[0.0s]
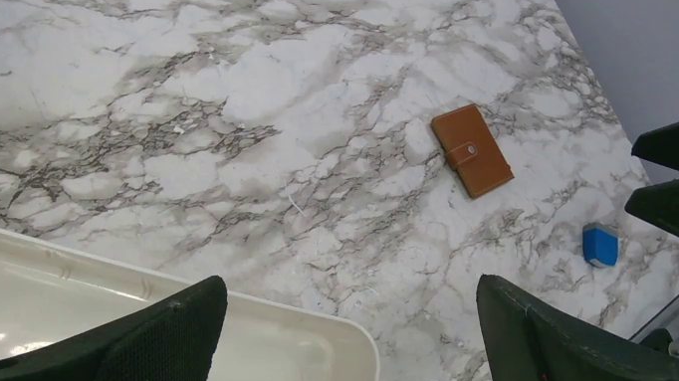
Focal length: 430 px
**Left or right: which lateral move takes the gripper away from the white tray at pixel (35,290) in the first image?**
Right.

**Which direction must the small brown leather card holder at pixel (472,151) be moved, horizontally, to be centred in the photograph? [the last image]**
Left.

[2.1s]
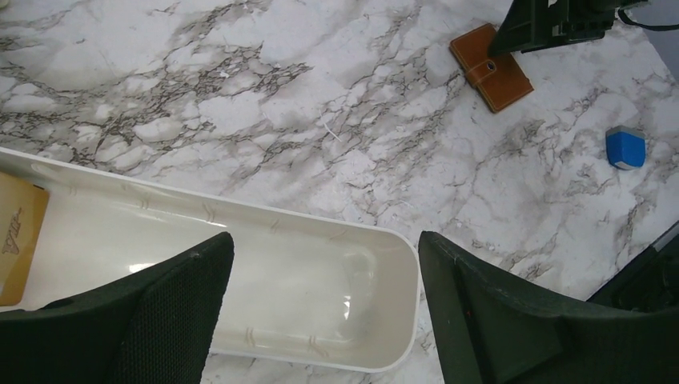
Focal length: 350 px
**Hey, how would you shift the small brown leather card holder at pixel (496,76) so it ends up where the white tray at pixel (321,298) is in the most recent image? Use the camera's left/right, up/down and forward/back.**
Left by 208 millimetres, down by 241 millimetres, back by 105 millimetres.

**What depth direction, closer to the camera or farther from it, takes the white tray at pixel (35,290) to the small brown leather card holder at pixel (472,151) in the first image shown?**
Farther.

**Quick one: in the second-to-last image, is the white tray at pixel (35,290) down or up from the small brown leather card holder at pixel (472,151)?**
Down.

